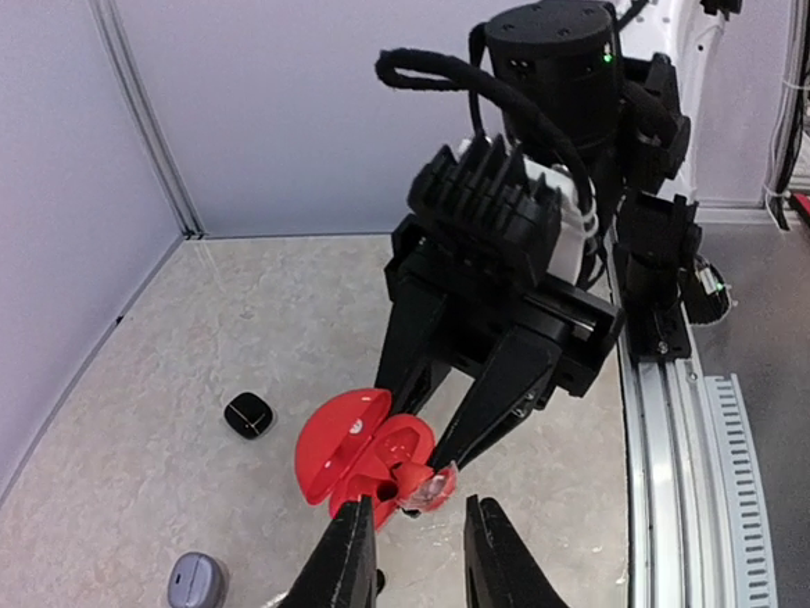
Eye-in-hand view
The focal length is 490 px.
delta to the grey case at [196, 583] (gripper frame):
7.3 inches to the left, 11.6 inches down, 4.8 inches forward
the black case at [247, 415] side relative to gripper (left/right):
left
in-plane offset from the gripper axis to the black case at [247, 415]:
6.7 inches to the left, 10.0 inches down
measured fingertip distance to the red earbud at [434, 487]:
2.1 inches
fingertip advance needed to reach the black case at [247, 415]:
12.0 inches
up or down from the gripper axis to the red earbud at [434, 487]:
down
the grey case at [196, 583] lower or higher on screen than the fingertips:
lower
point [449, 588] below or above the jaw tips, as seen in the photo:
below
